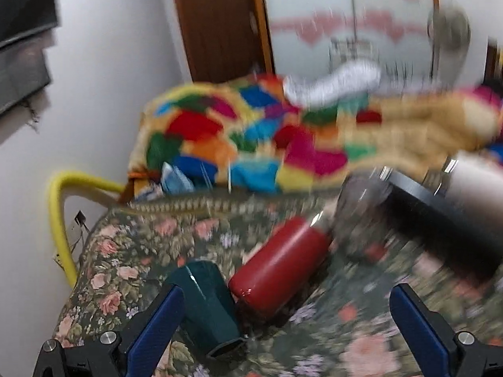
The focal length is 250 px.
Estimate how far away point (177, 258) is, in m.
0.34
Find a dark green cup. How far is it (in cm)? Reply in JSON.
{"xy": [207, 310], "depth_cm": 20.9}
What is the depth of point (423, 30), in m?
1.44
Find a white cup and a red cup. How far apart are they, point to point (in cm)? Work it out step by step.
White cup: pixel (487, 191), depth ≈ 24.7 cm
Red cup: pixel (283, 262), depth ≈ 24.0 cm
Gap in the image plane ≈ 28.3 cm
Depth gap = 24.7 − 24.0 = 0.7 cm
Total distance = √(gap in the image plane² + depth gap²) = √(28.3² + 0.7²) = 28.3 cm
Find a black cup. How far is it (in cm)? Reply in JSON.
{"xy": [447, 227], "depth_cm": 24.6}
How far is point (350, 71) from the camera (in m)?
0.87
